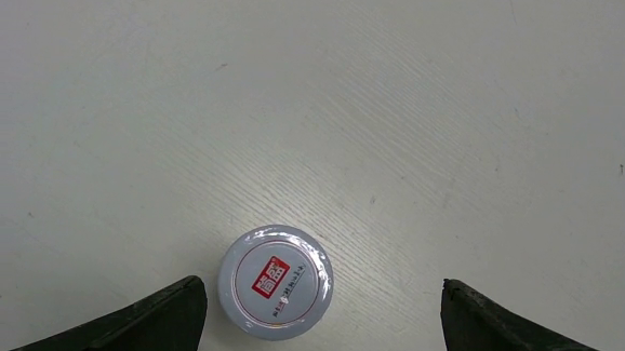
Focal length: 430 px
> How far should the jaws open to grab the small white-lidded jar, in cm?
5.9
